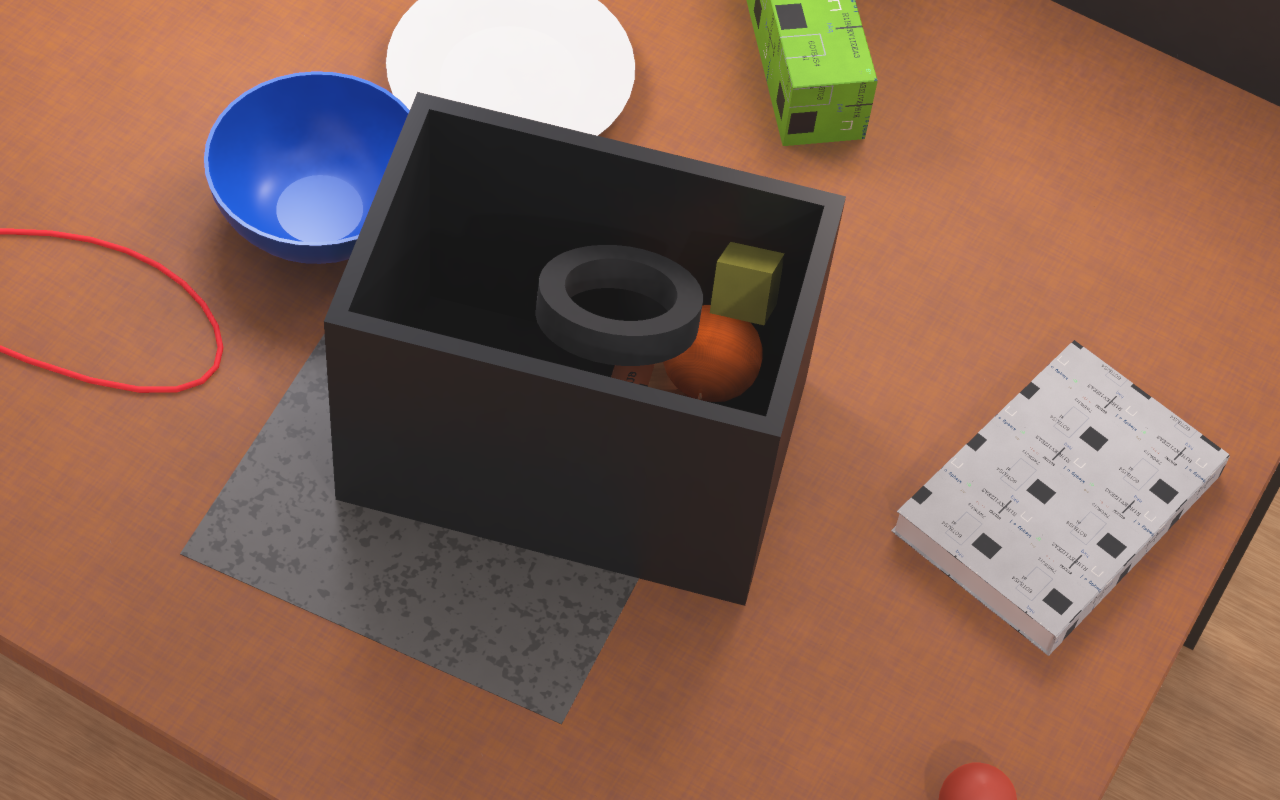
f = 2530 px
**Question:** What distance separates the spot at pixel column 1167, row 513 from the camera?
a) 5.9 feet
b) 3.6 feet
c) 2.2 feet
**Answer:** a) 5.9 feet

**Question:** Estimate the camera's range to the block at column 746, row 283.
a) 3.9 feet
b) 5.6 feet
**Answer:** b) 5.6 feet

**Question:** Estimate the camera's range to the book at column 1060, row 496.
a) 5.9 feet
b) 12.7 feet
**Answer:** a) 5.9 feet

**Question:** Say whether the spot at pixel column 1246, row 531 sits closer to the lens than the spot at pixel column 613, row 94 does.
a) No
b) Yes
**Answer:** a) No

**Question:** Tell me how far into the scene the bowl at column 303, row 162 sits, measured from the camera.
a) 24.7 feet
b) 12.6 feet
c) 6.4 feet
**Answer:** c) 6.4 feet

